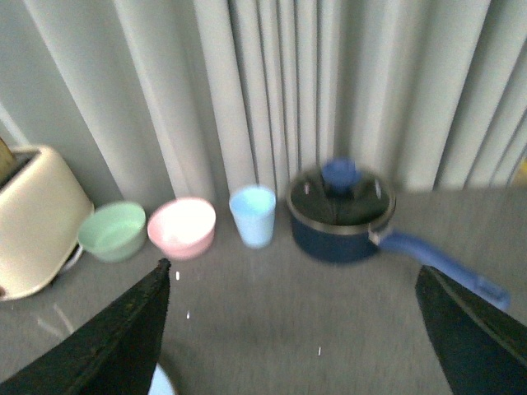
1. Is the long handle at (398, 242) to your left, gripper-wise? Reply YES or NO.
NO
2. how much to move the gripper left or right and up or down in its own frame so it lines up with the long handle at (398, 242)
17.2cm right, then 19.8cm down
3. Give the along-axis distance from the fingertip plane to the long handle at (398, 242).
about 27.8cm
